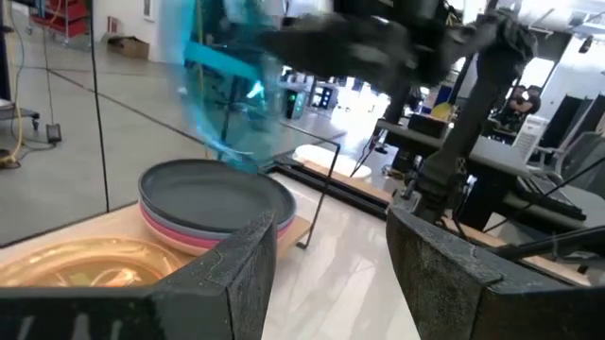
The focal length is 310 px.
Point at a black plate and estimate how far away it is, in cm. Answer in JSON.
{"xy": [206, 196], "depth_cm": 44.7}
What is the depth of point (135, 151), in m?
2.56
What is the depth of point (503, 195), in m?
0.86
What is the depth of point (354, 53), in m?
0.29
